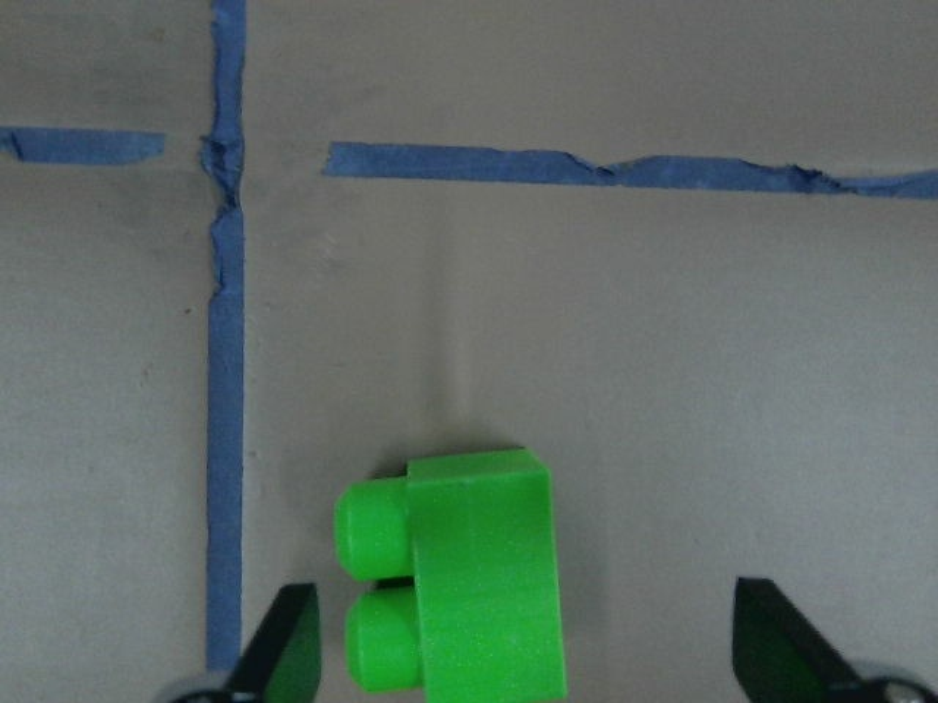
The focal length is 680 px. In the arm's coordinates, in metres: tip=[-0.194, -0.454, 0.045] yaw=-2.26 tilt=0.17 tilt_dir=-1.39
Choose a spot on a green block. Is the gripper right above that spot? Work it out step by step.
Green block: pixel (474, 636)
Where the gripper would land: (511, 575)
Gap right in the image ≈ -0.010 m
Gap up in the image ≈ -0.015 m
Image right, in the arm's axes = (cos(yaw), sin(yaw)) = (cos(-2.26), sin(-2.26)) = (-0.636, -0.772)
Image up, in the arm's axes = (-sin(yaw), cos(yaw)) = (0.772, -0.636)
Move = gap right · image right + gap up · image up = -0.010 · (-0.636, -0.772) + (-0.015) · (0.772, -0.636) = (-0.005, 0.017) m
New position = tip + move = (-0.194, -0.454) + (-0.005, 0.017) = (-0.199, -0.437) m
Distance to move = √((-0.005)² + 0.017²) = 0.018 m
Lined up (within 0.02 m)? 0.018 < 0.02, so yes
